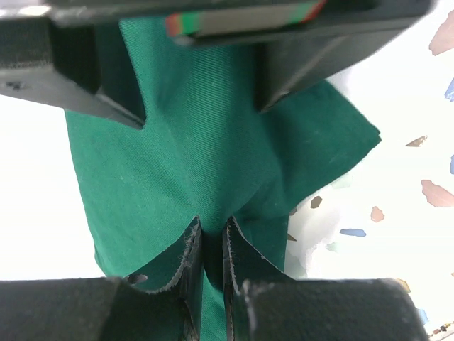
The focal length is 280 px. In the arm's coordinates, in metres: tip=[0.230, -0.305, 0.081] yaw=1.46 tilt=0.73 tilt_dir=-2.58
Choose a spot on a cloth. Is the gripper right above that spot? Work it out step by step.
Cloth: pixel (208, 158)
Spot straight below the gripper: (264, 182)
Gap right in the image ≈ 0.010 m (measured parallel to the ground, though from here the point appears left of the landing spot)
Gap up in the image ≈ 0.039 m
Image right, in the arm's axes = (cos(yaw), sin(yaw)) = (cos(1.46), sin(1.46)) = (0.111, 0.994)
Image up, in the arm's axes = (-sin(yaw), cos(yaw)) = (-0.994, 0.111)
Move = gap right * image right + gap up * image up = 0.010 * (0.111, 0.994) + 0.039 * (-0.994, 0.111) = (-0.038, 0.014) m
New position = tip + move = (0.230, -0.305) + (-0.038, 0.014) = (0.192, -0.291) m
Length of the move = sqrt((-0.038)^2 + 0.014^2) = 0.040 m
Lined up (within 0.02 m)? 0.040 >= 0.02, so no
